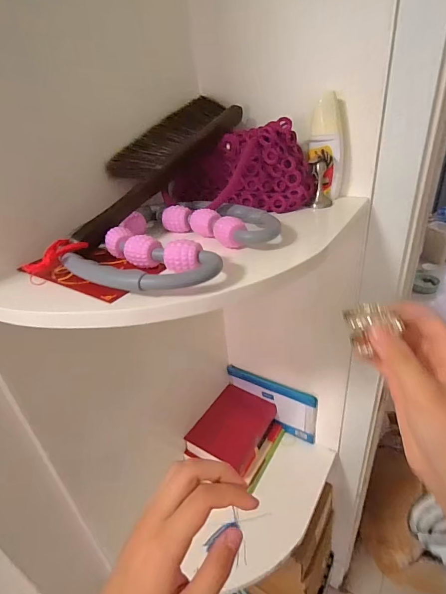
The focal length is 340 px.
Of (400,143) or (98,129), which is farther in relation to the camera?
(98,129)

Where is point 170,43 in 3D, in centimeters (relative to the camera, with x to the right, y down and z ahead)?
(-9.2, -44.9, 60.3)

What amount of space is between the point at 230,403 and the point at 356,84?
76.1 centimetres

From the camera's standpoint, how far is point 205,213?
0.44 meters

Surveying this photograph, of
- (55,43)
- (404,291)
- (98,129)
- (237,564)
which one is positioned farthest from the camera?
(237,564)

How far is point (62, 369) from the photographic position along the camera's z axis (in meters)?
0.87

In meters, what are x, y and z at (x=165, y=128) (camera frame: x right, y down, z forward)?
(-0.089, -0.262, 0.529)

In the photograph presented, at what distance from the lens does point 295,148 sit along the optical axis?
1.664 feet

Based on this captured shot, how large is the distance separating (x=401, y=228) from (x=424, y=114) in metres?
0.16

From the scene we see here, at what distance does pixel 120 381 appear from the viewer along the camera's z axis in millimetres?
989

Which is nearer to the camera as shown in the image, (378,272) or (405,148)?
(405,148)

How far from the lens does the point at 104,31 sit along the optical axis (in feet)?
1.75

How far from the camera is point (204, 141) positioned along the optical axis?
0.54 meters

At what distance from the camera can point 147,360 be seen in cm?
100.9

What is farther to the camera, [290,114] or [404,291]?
[404,291]

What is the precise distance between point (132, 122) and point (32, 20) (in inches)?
7.27

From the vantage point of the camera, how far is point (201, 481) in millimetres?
253

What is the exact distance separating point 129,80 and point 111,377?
724mm

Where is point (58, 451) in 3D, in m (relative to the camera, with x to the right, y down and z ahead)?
(-0.406, 0.381, 0.837)

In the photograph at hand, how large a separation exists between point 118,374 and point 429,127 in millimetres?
900

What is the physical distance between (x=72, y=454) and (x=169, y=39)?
931 mm

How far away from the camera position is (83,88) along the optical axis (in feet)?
1.72

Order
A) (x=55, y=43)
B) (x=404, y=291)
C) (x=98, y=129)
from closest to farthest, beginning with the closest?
(x=55, y=43) < (x=98, y=129) < (x=404, y=291)
